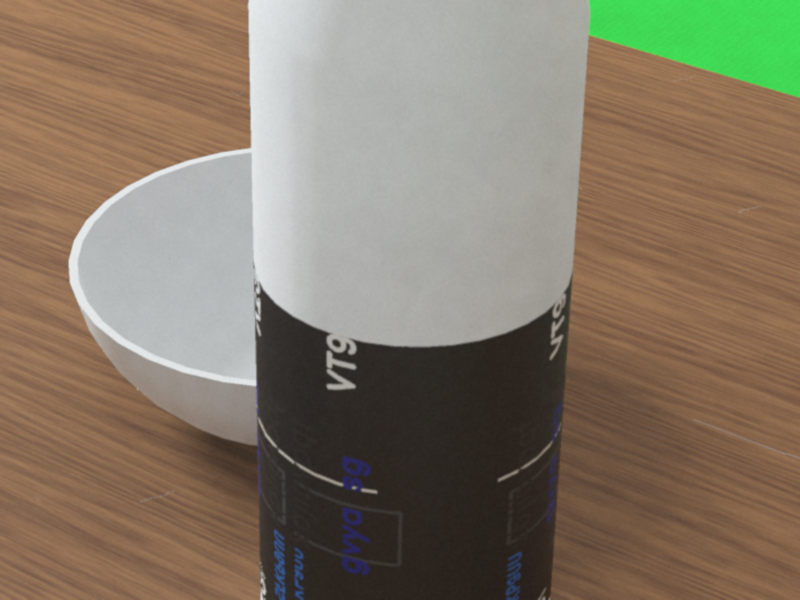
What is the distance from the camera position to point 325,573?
64.0 cm

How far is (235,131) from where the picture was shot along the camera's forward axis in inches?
39.85

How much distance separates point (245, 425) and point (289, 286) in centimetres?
17.5

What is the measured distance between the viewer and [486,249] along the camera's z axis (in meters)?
0.579

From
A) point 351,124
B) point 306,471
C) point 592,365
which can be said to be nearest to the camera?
point 351,124

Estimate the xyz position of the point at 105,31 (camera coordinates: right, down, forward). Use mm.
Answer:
(-142, -130, 1095)

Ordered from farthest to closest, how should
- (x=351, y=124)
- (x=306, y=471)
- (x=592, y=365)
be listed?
(x=592, y=365)
(x=306, y=471)
(x=351, y=124)

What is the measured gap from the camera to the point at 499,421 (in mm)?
612

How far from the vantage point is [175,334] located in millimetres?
854

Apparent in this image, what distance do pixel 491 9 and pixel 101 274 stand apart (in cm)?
31.7

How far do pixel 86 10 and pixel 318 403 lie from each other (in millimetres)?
549

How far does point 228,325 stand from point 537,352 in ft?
0.913

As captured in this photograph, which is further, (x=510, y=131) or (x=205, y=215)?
(x=205, y=215)

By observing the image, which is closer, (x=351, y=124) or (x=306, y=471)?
(x=351, y=124)

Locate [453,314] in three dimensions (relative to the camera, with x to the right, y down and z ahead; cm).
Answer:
(1.4, 0.4, 58.6)

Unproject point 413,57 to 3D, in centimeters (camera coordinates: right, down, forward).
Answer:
(0.3, -5.9, 54.8)

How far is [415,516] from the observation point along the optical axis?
0.620m

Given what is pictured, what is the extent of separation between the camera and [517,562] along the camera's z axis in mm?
646

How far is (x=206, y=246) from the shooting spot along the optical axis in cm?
87.7

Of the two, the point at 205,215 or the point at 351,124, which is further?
the point at 205,215

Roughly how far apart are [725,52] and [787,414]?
1.845 m

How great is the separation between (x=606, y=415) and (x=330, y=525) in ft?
0.740

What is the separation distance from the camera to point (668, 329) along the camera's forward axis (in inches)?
34.74
